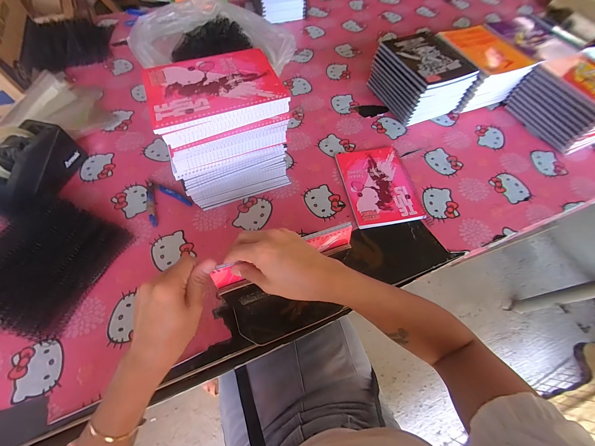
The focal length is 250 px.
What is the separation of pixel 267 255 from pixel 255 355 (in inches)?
10.19

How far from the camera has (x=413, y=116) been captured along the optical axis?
2.094ft

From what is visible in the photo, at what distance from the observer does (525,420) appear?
22.1 centimetres

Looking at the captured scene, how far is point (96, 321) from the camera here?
424mm

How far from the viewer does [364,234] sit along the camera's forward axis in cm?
51.2

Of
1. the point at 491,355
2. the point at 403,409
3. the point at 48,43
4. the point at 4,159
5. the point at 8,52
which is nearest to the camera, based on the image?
the point at 491,355

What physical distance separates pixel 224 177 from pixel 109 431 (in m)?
0.380

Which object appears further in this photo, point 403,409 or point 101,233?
point 403,409

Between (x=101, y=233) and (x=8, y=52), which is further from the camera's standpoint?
(x=8, y=52)

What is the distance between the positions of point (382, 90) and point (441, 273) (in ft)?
3.744

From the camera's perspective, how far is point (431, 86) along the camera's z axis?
0.570m

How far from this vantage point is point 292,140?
636mm

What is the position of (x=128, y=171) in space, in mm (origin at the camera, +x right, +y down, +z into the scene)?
(-392, -121, 583)

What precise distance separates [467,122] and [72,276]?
3.153 feet

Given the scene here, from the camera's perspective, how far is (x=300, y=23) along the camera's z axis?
0.935 m

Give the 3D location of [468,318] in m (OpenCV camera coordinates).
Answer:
(0.951, 0.529, 1.402)

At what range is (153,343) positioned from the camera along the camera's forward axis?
256mm

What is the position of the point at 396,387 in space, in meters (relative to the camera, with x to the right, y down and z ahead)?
(0.469, 0.782, 1.195)

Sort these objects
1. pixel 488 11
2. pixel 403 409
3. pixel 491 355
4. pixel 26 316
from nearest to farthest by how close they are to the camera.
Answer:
pixel 491 355 < pixel 26 316 < pixel 488 11 < pixel 403 409

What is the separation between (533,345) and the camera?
136.7 cm

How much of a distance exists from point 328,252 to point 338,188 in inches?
9.43

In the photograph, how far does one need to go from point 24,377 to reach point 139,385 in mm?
300

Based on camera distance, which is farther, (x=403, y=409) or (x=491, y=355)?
(x=403, y=409)
